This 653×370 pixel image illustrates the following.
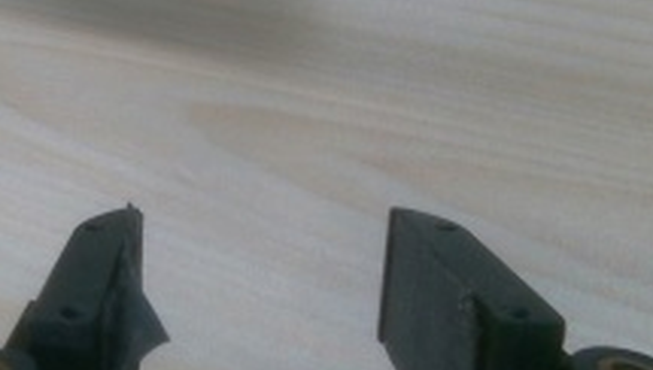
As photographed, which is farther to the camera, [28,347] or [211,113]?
[211,113]

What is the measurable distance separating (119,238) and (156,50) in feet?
0.363

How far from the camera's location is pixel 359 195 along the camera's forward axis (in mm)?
169

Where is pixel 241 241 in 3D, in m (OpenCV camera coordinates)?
(-0.021, 0.014, 0.163)

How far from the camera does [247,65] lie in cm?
18.6

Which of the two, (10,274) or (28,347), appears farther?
(10,274)

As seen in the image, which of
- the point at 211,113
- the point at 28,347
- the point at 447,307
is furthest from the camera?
the point at 211,113

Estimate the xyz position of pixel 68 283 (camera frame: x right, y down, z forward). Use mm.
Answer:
(-32, 12, 77)

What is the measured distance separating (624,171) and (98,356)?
0.142 meters

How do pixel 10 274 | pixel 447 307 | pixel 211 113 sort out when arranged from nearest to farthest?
pixel 447 307 < pixel 10 274 < pixel 211 113

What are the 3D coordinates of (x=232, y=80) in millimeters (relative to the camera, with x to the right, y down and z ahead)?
(-27, -29, 184)

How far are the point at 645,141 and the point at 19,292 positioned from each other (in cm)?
15.8

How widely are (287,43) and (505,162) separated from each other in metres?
0.066

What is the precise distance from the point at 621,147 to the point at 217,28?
10.9cm

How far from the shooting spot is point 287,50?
0.618ft

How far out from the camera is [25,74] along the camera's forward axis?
184mm

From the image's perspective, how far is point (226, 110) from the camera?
179 millimetres

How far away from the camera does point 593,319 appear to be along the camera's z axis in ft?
0.513

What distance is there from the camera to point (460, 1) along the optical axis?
196 millimetres

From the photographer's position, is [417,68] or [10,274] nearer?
[10,274]

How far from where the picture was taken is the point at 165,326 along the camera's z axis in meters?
0.152

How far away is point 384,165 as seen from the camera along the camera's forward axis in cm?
17.3

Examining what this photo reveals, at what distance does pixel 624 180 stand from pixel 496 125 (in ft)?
0.103
